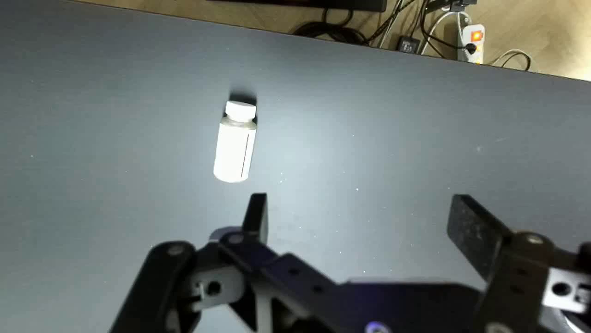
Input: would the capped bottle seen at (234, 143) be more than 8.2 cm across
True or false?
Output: False
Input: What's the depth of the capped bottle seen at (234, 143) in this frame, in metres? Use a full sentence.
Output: The distance from the camera to the capped bottle seen at (234, 143) is 0.466 m.
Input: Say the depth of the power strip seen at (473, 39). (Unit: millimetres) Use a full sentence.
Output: Along the camera's viewing axis, the power strip seen at (473, 39) is 1236 mm out.
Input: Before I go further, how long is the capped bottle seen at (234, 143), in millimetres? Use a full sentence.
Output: Lengthwise, the capped bottle seen at (234, 143) comes in at around 114 mm.
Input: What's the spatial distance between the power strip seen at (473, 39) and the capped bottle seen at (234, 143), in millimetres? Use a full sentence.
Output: The capped bottle seen at (234, 143) lies at a distance from the power strip seen at (473, 39) of about 1147 mm.
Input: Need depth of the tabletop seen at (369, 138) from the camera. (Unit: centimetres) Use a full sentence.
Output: The camera is separated from the tabletop seen at (369, 138) by 51.3 cm.
